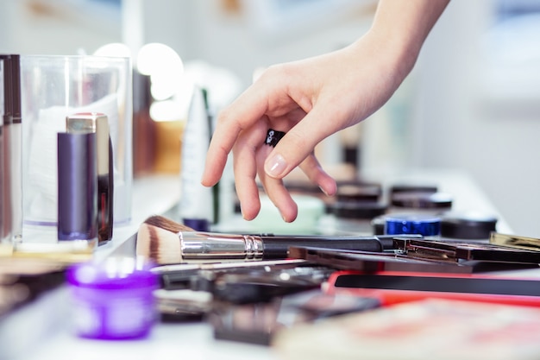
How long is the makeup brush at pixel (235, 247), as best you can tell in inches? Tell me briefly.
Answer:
Estimated 6.8 inches.
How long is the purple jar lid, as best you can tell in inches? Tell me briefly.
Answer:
Estimated 1.8 inches.
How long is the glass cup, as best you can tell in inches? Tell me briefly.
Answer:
Estimated 4.6 inches.
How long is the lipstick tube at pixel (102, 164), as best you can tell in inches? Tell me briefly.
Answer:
Estimated 3.2 inches.
